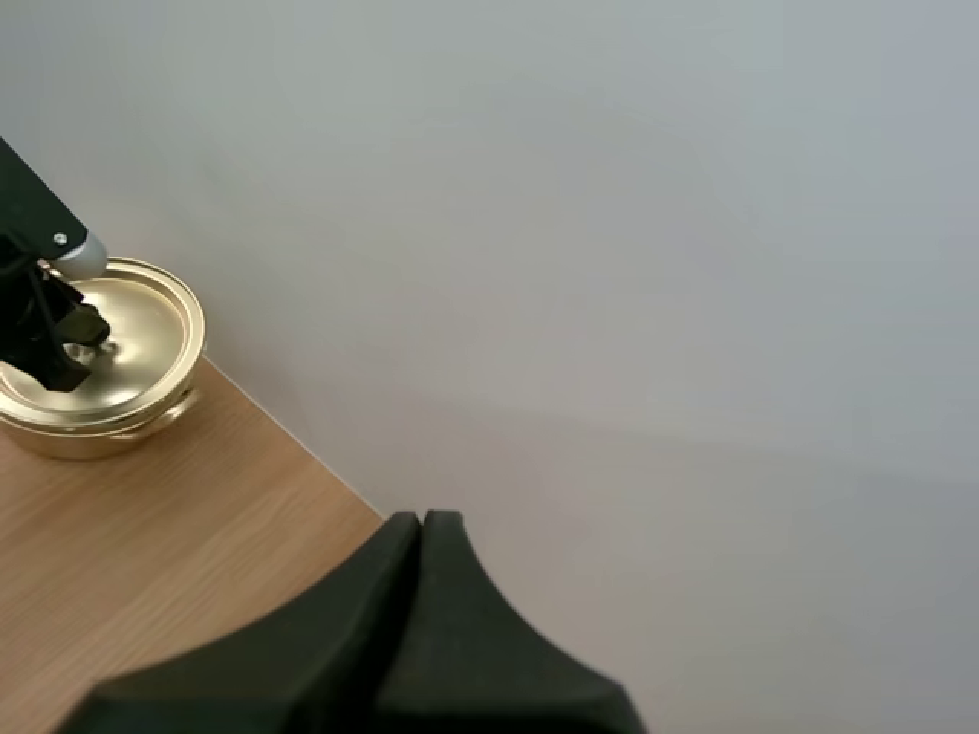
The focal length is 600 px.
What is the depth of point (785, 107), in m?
0.274
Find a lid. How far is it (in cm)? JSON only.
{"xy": [150, 350], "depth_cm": 50.9}
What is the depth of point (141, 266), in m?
0.529
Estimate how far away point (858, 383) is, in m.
0.316
